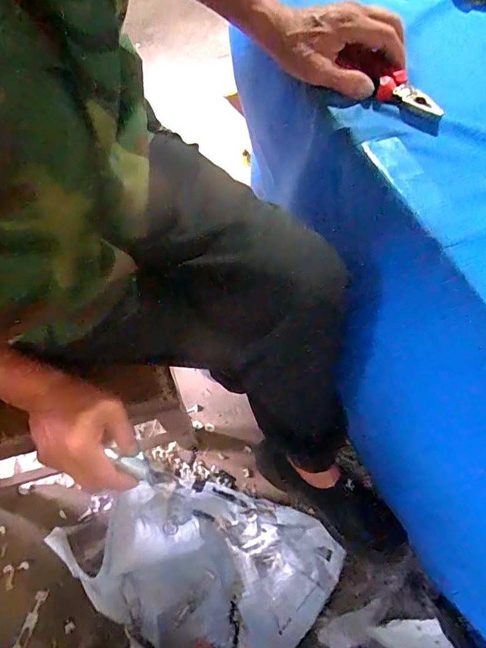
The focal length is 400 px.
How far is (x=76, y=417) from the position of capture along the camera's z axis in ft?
1.376

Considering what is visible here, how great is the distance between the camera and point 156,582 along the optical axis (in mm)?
717

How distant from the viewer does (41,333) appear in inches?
16.11

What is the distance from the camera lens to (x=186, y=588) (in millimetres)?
736

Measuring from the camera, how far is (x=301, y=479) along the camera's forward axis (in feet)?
2.190

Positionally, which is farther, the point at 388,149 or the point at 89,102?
the point at 388,149

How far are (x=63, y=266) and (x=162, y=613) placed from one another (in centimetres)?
64.3

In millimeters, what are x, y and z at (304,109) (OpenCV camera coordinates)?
(71, -248, 444)

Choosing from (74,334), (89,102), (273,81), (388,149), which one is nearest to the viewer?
(89,102)

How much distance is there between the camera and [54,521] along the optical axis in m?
0.793

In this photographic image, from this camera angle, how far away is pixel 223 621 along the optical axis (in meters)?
0.732

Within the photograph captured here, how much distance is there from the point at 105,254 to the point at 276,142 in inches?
11.06

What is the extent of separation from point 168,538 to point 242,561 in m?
0.147

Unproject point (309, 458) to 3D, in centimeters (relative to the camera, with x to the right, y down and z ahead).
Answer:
(9.7, 19.5, 59.8)

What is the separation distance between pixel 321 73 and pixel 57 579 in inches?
35.85

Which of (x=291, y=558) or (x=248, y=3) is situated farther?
(x=291, y=558)

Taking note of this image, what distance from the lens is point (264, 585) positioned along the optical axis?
761mm

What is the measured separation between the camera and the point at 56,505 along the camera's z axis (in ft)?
2.644

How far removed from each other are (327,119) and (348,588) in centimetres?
77.8

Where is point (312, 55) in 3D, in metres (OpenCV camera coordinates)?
(0.072, -0.279, 0.396)

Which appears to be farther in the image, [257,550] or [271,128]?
[257,550]

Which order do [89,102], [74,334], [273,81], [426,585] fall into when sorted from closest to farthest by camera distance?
[89,102], [74,334], [273,81], [426,585]

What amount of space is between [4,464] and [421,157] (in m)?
0.902
